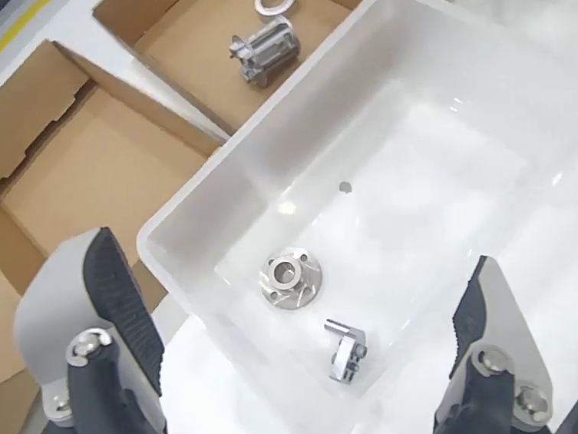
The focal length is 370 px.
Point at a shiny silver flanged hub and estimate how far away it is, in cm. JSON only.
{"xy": [290, 277], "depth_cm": 32.6}
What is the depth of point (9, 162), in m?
0.46
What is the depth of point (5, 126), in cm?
44.0
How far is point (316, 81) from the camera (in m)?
0.31
